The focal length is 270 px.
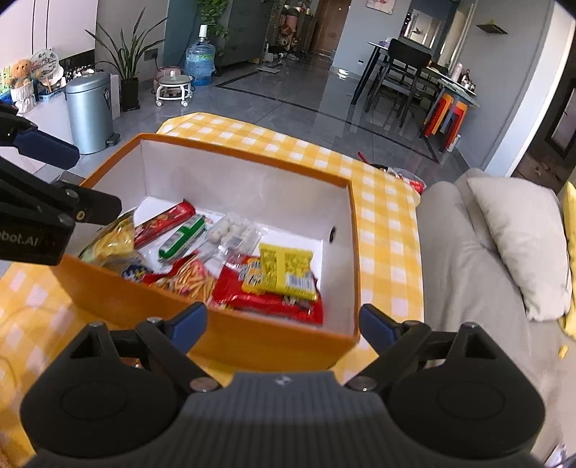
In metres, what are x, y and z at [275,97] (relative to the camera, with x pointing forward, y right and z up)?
(2.076, -0.078, 1.254)

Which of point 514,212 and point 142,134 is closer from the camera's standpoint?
point 142,134

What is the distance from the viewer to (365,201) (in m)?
0.509

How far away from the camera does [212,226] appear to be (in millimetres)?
359

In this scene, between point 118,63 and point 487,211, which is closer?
point 487,211

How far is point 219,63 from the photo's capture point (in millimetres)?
2152

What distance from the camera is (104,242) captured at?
22.8 cm

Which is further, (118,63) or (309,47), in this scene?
(309,47)

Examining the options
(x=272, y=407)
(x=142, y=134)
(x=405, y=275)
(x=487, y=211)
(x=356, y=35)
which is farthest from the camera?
(x=356, y=35)

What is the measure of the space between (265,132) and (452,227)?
536 millimetres

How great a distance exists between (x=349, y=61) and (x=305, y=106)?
2568 millimetres

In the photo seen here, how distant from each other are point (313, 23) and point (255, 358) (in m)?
5.787

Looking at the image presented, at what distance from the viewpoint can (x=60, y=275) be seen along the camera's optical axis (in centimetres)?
19.3

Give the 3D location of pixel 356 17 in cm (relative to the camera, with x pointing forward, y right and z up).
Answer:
(307.4, 115.5, 360.7)

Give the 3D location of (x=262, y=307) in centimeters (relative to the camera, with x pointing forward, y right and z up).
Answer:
(27.3, -2.2, -6.6)

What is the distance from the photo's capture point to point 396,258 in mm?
416

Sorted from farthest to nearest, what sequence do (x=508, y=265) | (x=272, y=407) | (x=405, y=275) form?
(x=508, y=265) > (x=405, y=275) > (x=272, y=407)

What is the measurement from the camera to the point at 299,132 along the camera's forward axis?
65.09 inches

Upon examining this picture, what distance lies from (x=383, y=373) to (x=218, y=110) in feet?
6.310

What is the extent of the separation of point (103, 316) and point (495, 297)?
0.660 m

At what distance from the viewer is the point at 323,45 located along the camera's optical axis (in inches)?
165.40

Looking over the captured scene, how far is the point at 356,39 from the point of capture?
333.4 centimetres

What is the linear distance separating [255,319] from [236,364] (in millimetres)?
101
